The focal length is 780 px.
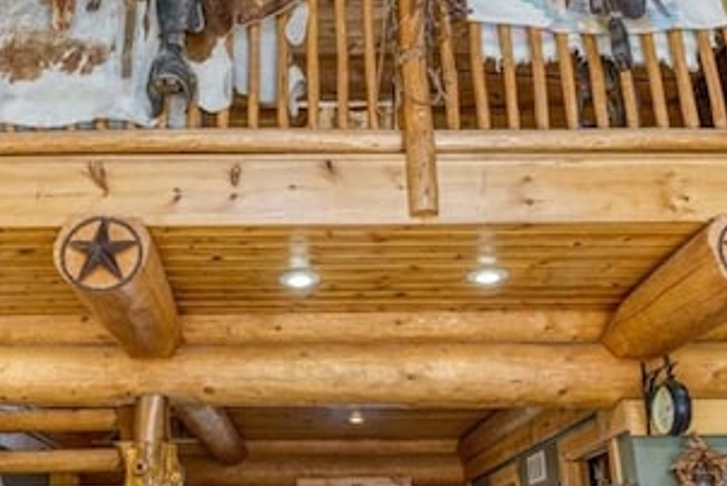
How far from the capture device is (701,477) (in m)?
3.66

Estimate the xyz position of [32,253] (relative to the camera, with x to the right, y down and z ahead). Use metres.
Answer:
(-1.37, 0.06, 3.26)

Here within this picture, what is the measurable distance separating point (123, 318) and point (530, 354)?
2020 mm

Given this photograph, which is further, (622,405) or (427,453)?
(427,453)

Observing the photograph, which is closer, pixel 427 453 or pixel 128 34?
pixel 128 34

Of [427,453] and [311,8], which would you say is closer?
[311,8]

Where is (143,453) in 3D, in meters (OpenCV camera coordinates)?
(-1.11, 1.07, 3.84)

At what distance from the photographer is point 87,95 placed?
3221mm

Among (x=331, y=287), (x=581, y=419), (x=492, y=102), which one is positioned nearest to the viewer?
(x=331, y=287)

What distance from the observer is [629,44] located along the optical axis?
3429mm

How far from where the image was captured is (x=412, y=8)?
3258 millimetres

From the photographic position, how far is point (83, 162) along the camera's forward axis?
3034 mm

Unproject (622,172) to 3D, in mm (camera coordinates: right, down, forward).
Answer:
(999, -264, 3023)

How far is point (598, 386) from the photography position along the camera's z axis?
12.9ft

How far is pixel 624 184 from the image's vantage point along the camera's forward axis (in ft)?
9.86

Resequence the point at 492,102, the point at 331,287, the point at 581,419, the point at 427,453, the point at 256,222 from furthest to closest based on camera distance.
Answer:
the point at 427,453
the point at 492,102
the point at 581,419
the point at 331,287
the point at 256,222

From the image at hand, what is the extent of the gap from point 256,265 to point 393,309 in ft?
2.93

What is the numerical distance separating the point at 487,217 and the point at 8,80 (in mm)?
1995

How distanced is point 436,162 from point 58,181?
56.3 inches

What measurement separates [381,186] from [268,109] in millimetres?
2338

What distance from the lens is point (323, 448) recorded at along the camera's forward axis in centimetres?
699

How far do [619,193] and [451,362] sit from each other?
1.34 m

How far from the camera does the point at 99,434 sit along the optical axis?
19.8 ft
